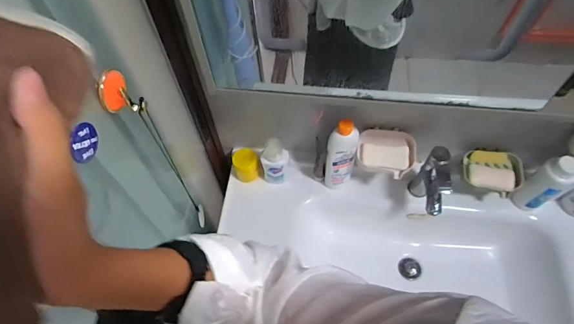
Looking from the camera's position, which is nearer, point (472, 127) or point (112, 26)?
point (112, 26)

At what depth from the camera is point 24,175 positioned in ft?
0.581

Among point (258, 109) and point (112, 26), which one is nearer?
point (112, 26)

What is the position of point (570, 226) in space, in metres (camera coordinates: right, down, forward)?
(0.694, 0.158, 0.905)

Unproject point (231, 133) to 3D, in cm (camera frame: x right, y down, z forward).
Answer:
(-15.4, -8.0, 103.0)

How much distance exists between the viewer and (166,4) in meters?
0.617

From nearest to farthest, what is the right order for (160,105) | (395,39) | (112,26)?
(112,26) → (160,105) → (395,39)

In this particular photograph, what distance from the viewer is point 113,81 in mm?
487

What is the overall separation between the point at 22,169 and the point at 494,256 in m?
1.078

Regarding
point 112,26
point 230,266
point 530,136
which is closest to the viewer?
point 230,266

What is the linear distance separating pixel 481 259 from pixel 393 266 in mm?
235

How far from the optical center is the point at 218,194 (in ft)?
3.258

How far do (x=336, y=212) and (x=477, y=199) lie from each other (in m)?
0.347

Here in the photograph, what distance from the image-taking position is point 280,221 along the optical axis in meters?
0.975

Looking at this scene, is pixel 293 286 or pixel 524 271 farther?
pixel 524 271

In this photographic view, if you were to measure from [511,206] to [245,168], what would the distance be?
2.146 ft

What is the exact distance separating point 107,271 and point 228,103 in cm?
80.4

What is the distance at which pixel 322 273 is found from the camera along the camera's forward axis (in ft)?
1.212

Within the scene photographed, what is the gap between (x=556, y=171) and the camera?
2.587 feet

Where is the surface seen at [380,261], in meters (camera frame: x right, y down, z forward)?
(0.254, 0.271, 1.006)

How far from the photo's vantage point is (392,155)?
847mm

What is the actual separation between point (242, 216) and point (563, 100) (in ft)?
2.357

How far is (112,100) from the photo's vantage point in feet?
1.609
